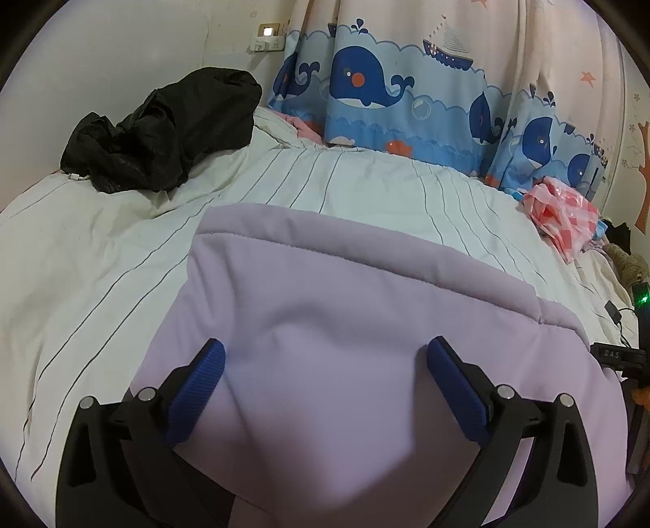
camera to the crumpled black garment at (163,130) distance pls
about 32.9 centimeters
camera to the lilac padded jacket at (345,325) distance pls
about 13.1 centimeters
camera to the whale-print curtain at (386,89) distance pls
about 69.4 centimeters
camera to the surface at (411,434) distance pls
about 9.7 centimeters
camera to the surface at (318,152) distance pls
about 68.8 centimeters
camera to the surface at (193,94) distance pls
about 38.6 centimeters
